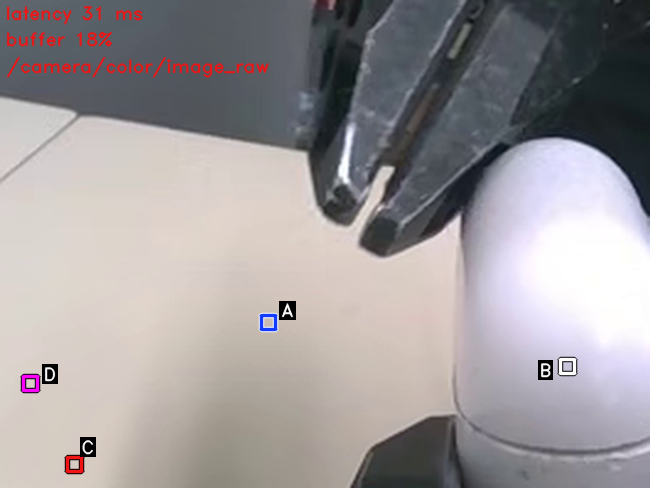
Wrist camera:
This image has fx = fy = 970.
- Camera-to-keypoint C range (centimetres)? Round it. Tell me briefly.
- About 31 centimetres from the camera.
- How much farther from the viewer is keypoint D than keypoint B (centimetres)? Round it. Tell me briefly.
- Around 28 centimetres, I think.
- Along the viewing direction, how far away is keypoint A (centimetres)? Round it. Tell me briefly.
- It's 42 centimetres away.
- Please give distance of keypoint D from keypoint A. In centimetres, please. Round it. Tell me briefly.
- approx 10 centimetres
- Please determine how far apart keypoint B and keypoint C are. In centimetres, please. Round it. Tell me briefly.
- Approximately 26 centimetres.
